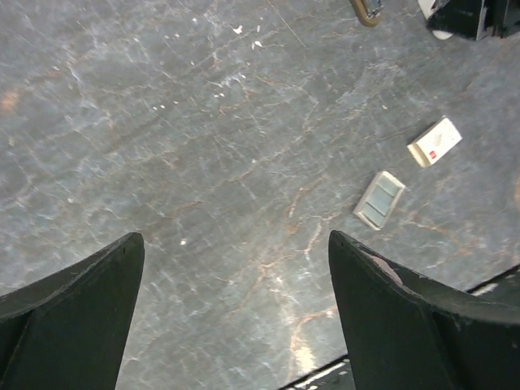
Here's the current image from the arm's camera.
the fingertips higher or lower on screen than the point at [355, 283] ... higher
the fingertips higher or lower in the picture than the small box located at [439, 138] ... lower
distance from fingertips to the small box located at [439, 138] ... 337mm
